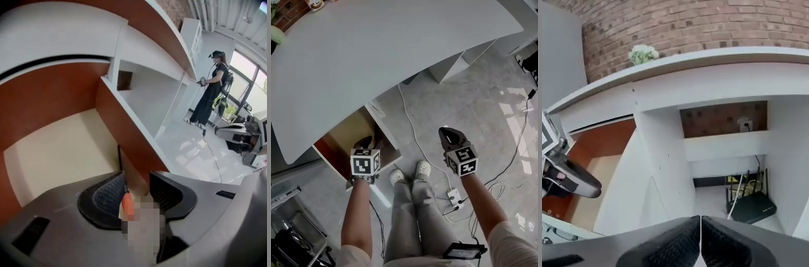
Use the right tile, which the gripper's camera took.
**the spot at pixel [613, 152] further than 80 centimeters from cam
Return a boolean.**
false

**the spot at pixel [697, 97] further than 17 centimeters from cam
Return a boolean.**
true

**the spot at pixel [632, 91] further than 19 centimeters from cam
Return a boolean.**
true

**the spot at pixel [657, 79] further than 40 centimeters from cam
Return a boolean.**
false

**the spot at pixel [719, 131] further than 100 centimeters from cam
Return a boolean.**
false

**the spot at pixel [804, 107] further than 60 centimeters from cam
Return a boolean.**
false

